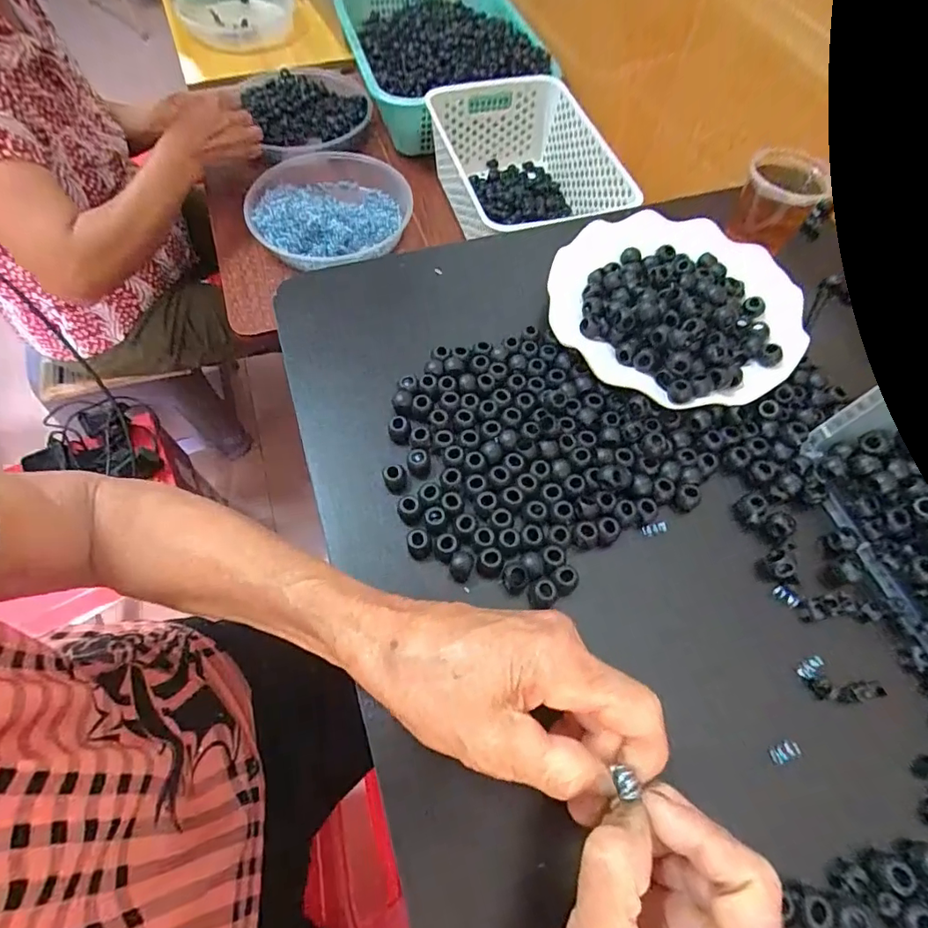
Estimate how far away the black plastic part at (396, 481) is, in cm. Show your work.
Edge pixels: (395, 464), (395, 494)
Physical size ≈ 1.9 cm
Size in pixels = 494 − 464 = 30 px
Focal length ≈ 510 px
Depth = focal length × physical size ÷ size in pixels = 510 × 1.9 ÷ 30 = 32.3 cm
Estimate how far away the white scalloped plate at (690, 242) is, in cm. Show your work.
Edge pixels: (547, 314), (803, 314)
Physical size ≈ 18.5 cm
Size in pixels = 803 − 547 = 256 px
Depth = focal length × physical size ÷ size in pixels = 510 × 18.5 ÷ 256 = 36.9 cm
